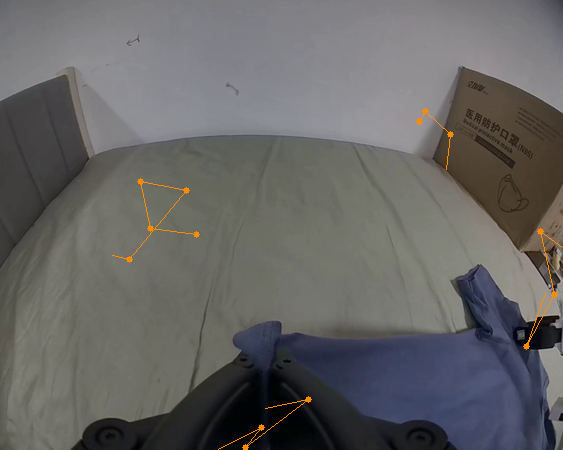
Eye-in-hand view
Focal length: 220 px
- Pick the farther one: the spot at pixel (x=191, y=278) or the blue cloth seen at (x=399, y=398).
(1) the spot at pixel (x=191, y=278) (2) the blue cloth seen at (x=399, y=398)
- (1)
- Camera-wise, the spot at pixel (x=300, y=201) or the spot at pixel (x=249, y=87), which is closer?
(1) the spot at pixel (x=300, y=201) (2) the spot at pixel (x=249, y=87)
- (1)
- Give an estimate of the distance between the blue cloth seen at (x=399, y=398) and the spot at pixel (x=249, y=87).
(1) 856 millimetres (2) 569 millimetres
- (1)
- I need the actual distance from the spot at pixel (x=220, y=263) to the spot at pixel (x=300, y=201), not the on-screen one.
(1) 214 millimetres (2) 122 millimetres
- (1)
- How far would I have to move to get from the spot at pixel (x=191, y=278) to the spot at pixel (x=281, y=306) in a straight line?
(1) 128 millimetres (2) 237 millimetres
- (1)
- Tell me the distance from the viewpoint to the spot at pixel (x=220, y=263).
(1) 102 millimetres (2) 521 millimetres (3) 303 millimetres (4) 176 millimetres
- (3)
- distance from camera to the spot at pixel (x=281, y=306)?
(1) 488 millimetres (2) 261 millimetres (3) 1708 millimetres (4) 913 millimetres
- (2)
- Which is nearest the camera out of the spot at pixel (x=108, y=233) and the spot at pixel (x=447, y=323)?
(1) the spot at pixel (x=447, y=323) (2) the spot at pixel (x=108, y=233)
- (1)
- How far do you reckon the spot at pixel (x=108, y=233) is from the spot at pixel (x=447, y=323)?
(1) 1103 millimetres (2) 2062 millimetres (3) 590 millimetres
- (3)
